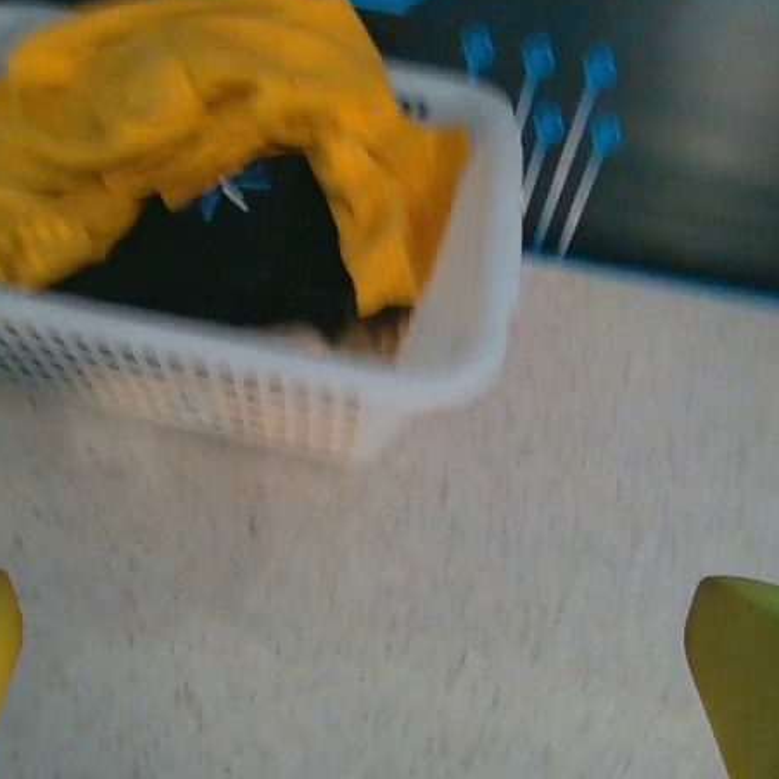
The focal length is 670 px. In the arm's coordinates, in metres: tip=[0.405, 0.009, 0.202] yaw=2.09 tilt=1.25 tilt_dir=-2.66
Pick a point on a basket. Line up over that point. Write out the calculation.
Basket: pixel (472, 294)
Going straight down, the gripper lands: below the image
Error right in the image ≈ 0.062 m
Error up in the image ≈ 0.182 m
Image right, in the arm's axes = (cos(yaw), sin(yaw)) = (cos(2.09), sin(2.09)) = (-0.496, 0.868)
Image up, in the arm's axes = (-sin(yaw), cos(yaw)) = (-0.868, -0.496)
Move = error right × image right + error up × image up = 0.062 × (-0.496, 0.868) + 0.182 × (-0.868, -0.496) = (-0.189, -0.036) m
Goal = tip + move = (0.405, 0.009) + (-0.189, -0.036) = (0.216, -0.027) m
Length of the move = √((-0.189)² + (-0.036)²) = 0.192 m
Lined up before moving (within 0.02 m)? 0.192 ≥ 0.02, so no
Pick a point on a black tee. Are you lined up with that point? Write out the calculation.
Black tee: pixel (220, 253)
Going straight down, the gripper lands: below the image
Error right in the image ≈ -0.051 m
Error up in the image ≈ 0.221 m
Image right, in the arm's axes = (cos(yaw), sin(yaw)) = (cos(2.09), sin(2.09)) = (-0.496, 0.868)
Image up, in the arm's axes = (-sin(yaw), cos(yaw)) = (-0.868, -0.496)
Move = error right × image right + error up × image up = -0.051 × (-0.496, 0.868) + 0.221 × (-0.868, -0.496) = (-0.167, -0.154) m
Goal = tip + move = (0.405, 0.009) + (-0.167, -0.154) = (0.238, -0.145) m
Length of the move = √((-0.167)² + (-0.154)²) = 0.227 m
Lined up (within 0.02 m)? 0.227 ≥ 0.02, so no
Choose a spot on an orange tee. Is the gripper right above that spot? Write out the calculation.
Orange tee: pixel (187, 106)
Going straight down, the gripper lands: below the image
Error right in the image ≈ -0.077 m
Error up in the image ≈ 0.288 m
Image right, in the arm's axes = (cos(yaw), sin(yaw)) = (cos(2.09), sin(2.09)) = (-0.496, 0.868)
Image up, in the arm's axes = (-sin(yaw), cos(yaw)) = (-0.868, -0.496)
Move = error right × image right + error up × image up = -0.077 × (-0.496, 0.868) + 0.288 × (-0.868, -0.496) = (-0.212, -0.210) m
Goal = tip + move = (0.405, 0.009) + (-0.212, -0.210) = (0.193, -0.201) m
Length of the move = √((-0.212)² + (-0.210)²) = 0.298 m
Lined up (within 0.02 m)? 0.298 ≥ 0.02, so no
